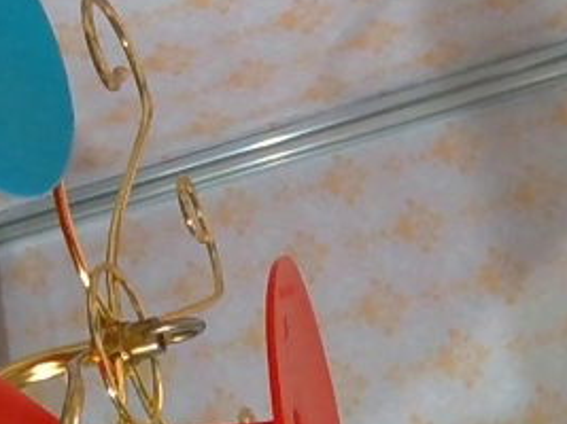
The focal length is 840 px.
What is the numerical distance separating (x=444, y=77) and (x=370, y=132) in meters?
0.095

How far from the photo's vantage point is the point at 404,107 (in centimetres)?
90.7

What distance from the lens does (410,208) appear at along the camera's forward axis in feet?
2.937

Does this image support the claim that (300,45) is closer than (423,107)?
Yes

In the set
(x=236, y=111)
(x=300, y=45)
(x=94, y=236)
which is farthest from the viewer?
(x=94, y=236)

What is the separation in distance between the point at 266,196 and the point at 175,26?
27.7cm

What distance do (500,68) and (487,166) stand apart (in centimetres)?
10.2

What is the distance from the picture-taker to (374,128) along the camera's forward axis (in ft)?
2.989

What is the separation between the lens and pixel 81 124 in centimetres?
80.7

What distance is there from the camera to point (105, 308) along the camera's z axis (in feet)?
0.881

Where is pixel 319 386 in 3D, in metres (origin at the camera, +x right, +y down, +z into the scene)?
(0.008, 0.041, 0.199)

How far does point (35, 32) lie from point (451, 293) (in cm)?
69.8

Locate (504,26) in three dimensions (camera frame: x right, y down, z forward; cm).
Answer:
(21.3, -18.1, 84.2)

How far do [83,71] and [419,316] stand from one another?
41.1 centimetres

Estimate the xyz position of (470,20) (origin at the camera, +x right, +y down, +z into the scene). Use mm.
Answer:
(174, -182, 813)

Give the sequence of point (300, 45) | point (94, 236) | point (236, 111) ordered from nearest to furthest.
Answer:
1. point (300, 45)
2. point (236, 111)
3. point (94, 236)

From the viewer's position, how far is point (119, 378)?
262mm

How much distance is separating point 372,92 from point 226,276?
25.1 centimetres

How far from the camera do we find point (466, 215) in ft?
2.898

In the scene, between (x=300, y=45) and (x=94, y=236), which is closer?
(x=300, y=45)

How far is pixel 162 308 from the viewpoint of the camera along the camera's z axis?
0.907m

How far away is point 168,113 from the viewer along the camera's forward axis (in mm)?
834

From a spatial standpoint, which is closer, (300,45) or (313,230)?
(300,45)
